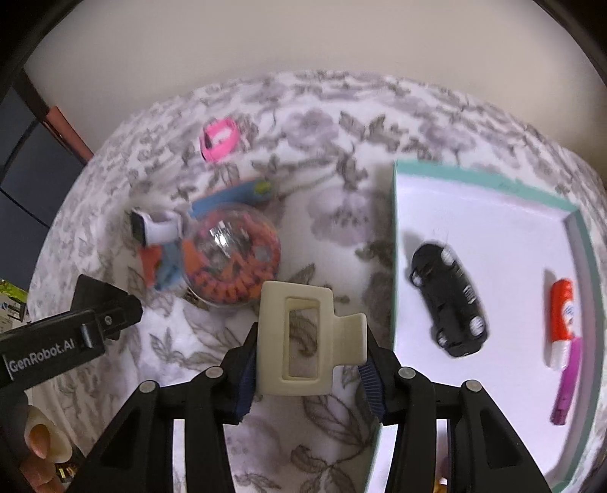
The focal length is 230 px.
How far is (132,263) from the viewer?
20.6cm

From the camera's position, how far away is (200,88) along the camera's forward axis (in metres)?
0.375

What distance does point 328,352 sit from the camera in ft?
0.324

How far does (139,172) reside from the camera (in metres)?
0.278

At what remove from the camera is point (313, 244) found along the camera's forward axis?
0.574 feet

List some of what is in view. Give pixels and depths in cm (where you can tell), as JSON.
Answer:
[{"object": "orange-and-white tube", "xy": [562, 322]}, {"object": "teal-rimmed white tray", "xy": [493, 178], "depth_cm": 13.8}, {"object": "black toy car", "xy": [450, 298], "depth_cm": 11.6}, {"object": "purple stick", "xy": [567, 383]}]

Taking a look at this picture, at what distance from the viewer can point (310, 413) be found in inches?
5.17

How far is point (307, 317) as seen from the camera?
0.156 metres

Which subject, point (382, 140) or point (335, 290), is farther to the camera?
point (382, 140)

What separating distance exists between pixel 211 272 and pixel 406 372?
119 mm

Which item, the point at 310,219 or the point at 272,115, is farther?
the point at 272,115

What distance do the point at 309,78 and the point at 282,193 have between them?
0.844ft

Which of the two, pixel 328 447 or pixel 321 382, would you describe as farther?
pixel 328 447

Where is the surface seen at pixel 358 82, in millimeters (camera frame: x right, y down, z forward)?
(76, -275, 261)

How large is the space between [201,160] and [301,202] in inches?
6.21

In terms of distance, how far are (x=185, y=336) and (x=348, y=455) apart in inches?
5.94

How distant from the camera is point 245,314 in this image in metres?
0.163

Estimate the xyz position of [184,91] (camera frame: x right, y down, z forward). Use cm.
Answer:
(-30.6, -43.4, 39.6)
